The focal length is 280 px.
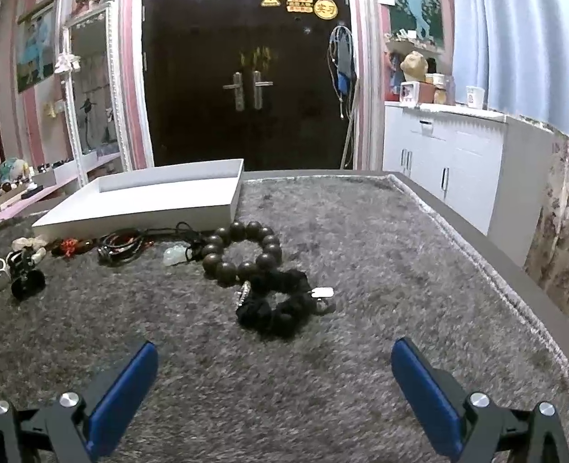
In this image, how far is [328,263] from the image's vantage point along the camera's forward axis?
0.27 metres

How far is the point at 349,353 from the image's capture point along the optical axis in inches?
6.70

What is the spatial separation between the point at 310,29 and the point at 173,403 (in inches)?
80.69

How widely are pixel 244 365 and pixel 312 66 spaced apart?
6.331 feet

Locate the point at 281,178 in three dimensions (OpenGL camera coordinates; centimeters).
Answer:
(-0.6, 9.7, -51.8)

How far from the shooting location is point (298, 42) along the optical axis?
158.5 cm

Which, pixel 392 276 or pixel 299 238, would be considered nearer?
pixel 392 276

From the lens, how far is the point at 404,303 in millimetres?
212

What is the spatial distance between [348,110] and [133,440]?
2.00 m

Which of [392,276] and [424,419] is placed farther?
[392,276]

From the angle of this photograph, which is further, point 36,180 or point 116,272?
point 36,180

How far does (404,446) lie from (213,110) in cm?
197.3

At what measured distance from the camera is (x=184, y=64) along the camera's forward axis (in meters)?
1.60

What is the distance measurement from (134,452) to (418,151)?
4.628ft

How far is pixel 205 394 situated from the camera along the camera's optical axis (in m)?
0.14

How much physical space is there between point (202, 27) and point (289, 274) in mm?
1979

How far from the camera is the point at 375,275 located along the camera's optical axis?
248 mm

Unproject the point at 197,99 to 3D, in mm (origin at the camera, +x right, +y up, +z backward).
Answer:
(-576, 909, -1713)

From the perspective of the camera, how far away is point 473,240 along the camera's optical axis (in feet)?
1.06

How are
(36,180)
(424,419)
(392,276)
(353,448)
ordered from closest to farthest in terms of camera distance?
(424,419)
(353,448)
(392,276)
(36,180)

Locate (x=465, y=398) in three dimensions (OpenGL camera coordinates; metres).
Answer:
(0.056, -0.049, -0.062)

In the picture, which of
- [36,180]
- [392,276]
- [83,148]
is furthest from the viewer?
[83,148]

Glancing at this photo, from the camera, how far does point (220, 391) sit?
144 millimetres
